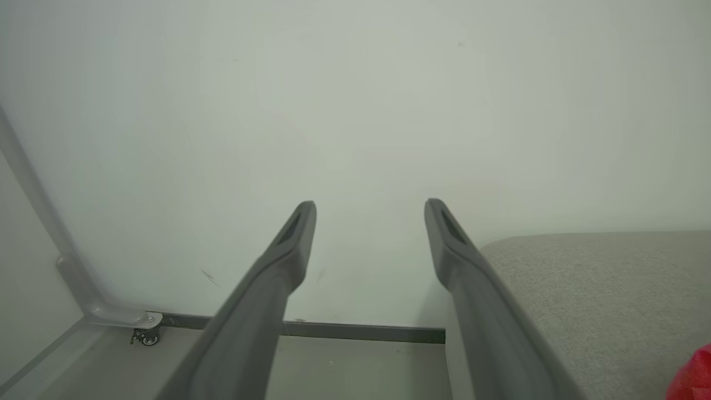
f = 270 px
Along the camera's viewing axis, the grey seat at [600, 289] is 10.8 in out.
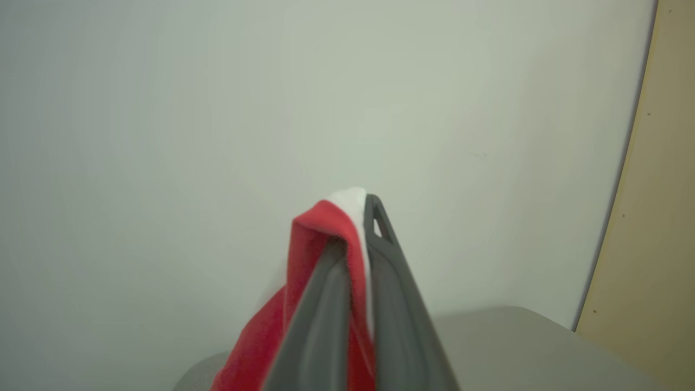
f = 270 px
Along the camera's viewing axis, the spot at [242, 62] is 18.4 in out.
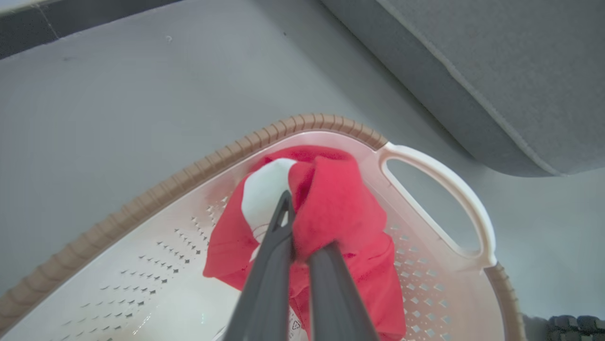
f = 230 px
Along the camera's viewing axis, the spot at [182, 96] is 11.7 in out.
